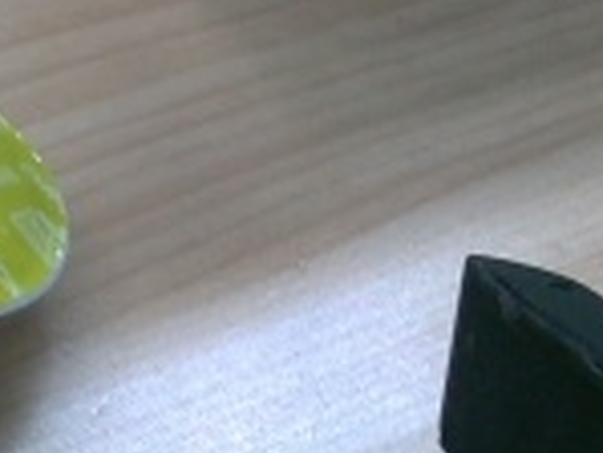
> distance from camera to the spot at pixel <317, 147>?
Around 194 millimetres.
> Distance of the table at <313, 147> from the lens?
Around 193 millimetres.
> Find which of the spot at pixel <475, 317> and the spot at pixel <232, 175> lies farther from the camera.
The spot at pixel <232, 175>.
